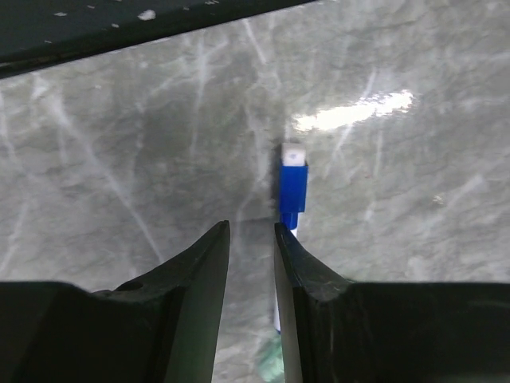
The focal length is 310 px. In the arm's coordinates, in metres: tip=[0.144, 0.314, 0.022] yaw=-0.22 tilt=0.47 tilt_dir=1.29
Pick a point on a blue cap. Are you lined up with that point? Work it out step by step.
Blue cap: pixel (292, 187)
Where the gripper would land: (250, 217)
Error right in the picture: about 0.020 m
Error up in the picture: about 0.020 m
Picture right, in the arm's axes = (cos(yaw), sin(yaw)) = (cos(-0.22), sin(-0.22)) = (0.976, -0.218)
Picture up, in the arm's axes = (-sin(yaw), cos(yaw)) = (0.218, 0.976)
Move = error right * picture right + error up * picture up = 0.020 * (0.976, -0.218) + 0.020 * (0.218, 0.976) = (0.024, 0.015) m
Goal = tip + move = (0.144, 0.314) + (0.024, 0.015) = (0.168, 0.329) m
Distance to move = sqrt(0.024^2 + 0.015^2) = 0.028 m
Lined up (within 0.02 m)? 0.028 >= 0.02, so no
